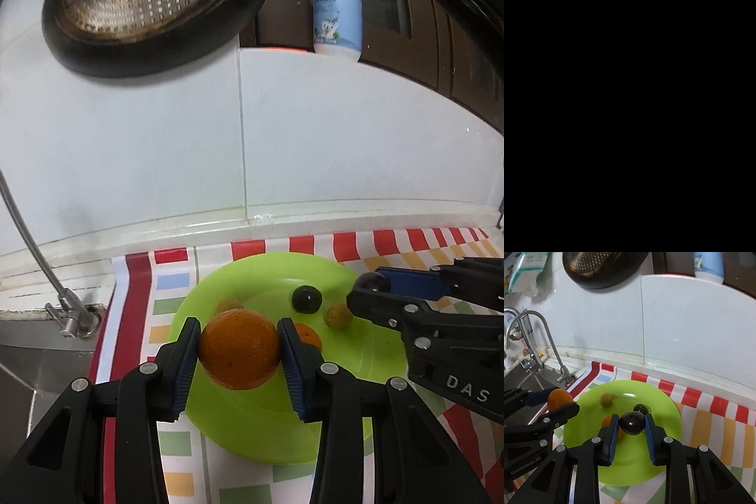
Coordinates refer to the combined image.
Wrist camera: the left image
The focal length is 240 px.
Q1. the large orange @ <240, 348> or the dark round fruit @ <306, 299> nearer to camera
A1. The large orange, I think.

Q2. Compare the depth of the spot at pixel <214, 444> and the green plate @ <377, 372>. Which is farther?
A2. It would be the green plate @ <377, 372>.

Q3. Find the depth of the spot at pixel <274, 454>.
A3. Looks like 12.0 centimeters.

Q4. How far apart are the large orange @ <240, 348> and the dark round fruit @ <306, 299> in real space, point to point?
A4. Somewhere around 13.8 centimeters.

